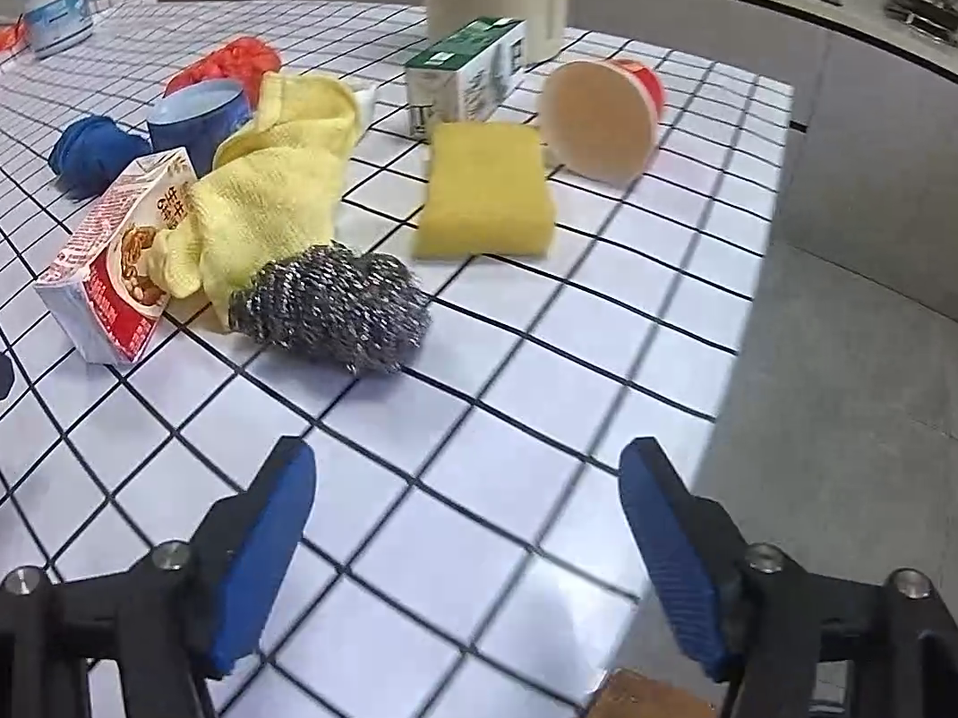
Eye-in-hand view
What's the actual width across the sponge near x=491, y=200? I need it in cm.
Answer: About 5.8 cm.
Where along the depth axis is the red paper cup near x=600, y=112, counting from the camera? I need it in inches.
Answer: About 11.3 in.
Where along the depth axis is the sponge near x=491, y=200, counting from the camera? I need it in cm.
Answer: About 25.4 cm.
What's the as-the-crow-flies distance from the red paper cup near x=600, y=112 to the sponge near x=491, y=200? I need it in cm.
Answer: About 9.1 cm.
